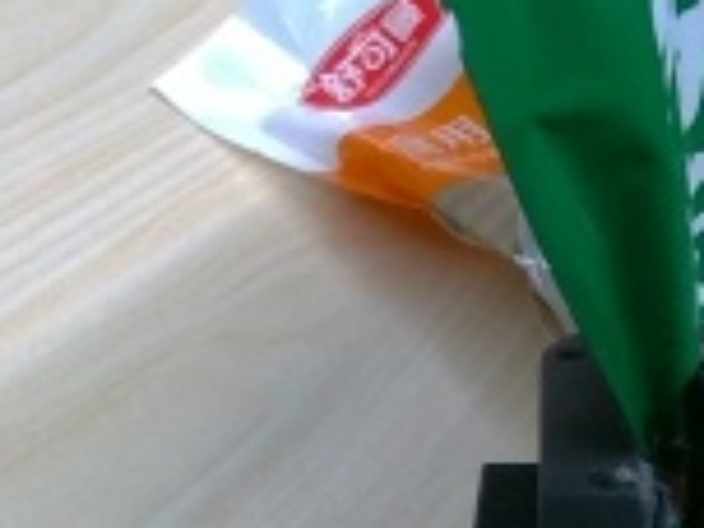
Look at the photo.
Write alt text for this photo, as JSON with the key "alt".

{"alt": "Close-up of a green wrapper and a white and orange packet on a pale wood-grain surface, with black gripper parts at the lower right"}

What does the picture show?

A blurry close-up shows a green wrapper at a black gripper, beside a white and orange packet with a red logo, over a pale wood-grain surface.

How far does the spot at pixel (266, 257) sit from the packet located at (354, 71)?

6.3 centimetres

For this photo, is the spot at pixel (622, 266) or the packet located at (354, 71) closer to the camera?

the spot at pixel (622, 266)

I'm checking: the spot at pixel (280, 368) further than 17 centimetres from the camera?

yes

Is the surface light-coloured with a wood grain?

Yes, it's pale wood grain.

